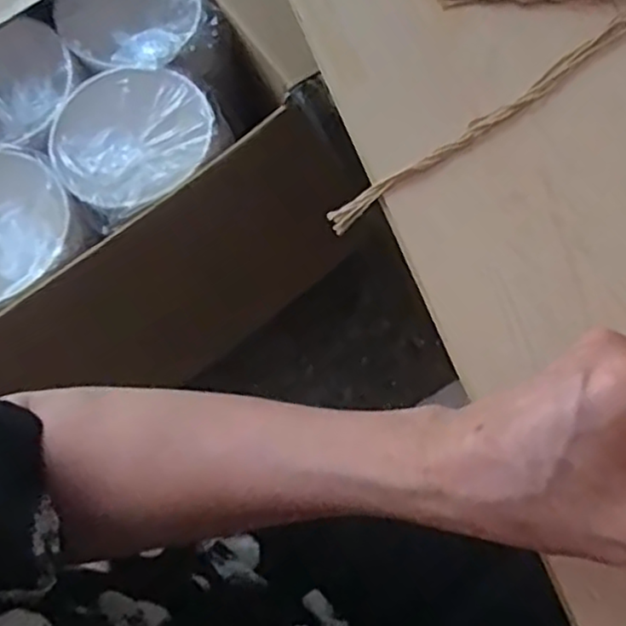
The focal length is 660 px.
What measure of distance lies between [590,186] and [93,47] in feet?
1.968

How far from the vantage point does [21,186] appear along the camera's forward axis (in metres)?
0.727

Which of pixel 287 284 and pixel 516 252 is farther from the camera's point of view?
pixel 287 284

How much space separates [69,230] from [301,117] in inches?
10.21

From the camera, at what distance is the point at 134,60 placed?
722 mm

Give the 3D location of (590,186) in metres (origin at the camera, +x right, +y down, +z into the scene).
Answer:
(0.170, -0.077, 0.382)

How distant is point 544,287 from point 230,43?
0.536 metres

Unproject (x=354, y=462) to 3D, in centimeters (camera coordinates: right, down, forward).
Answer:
(1.8, 5.9, 28.1)

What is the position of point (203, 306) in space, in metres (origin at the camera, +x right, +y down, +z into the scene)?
(-0.116, -0.011, 0.750)

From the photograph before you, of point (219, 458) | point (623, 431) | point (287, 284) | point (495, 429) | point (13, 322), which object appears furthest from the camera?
point (287, 284)

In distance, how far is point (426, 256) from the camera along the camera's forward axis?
0.397 meters

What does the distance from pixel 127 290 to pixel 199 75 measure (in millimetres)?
261

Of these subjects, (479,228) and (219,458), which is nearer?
(219,458)

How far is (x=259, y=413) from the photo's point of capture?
12.85 inches

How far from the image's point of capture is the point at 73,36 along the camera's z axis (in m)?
0.743

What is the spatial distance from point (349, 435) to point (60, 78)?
622 millimetres

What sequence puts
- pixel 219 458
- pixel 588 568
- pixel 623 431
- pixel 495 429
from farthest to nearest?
pixel 588 568 → pixel 219 458 → pixel 495 429 → pixel 623 431

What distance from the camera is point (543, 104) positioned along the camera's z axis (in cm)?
38.9

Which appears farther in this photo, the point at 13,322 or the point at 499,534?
the point at 13,322

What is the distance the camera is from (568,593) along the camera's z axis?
0.361m

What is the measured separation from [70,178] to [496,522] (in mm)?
601

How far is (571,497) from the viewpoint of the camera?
0.242 metres

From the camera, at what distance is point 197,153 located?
2.300ft
